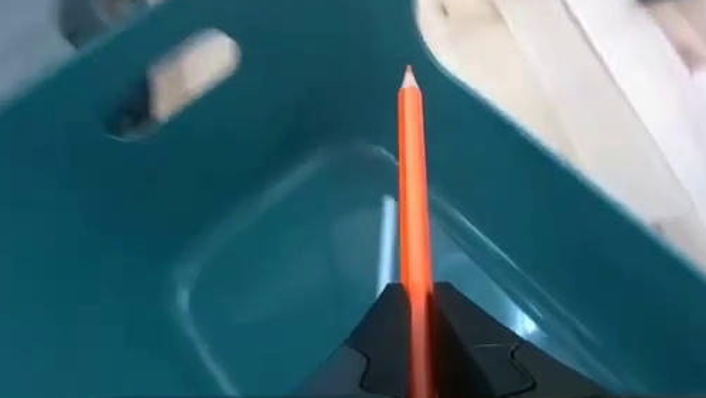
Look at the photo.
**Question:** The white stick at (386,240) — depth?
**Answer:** 24.2 cm

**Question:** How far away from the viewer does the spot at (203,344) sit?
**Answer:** 22.9 cm

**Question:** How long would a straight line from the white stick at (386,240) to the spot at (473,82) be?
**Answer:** 11.5 cm

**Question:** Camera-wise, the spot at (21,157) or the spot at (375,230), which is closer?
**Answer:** The spot at (21,157)

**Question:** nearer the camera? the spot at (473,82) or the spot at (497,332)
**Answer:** The spot at (497,332)

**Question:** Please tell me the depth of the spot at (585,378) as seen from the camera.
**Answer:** 6.0 cm

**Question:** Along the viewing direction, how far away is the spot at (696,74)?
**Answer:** 26.6 cm

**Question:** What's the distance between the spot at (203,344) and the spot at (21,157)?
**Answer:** 11.6 cm

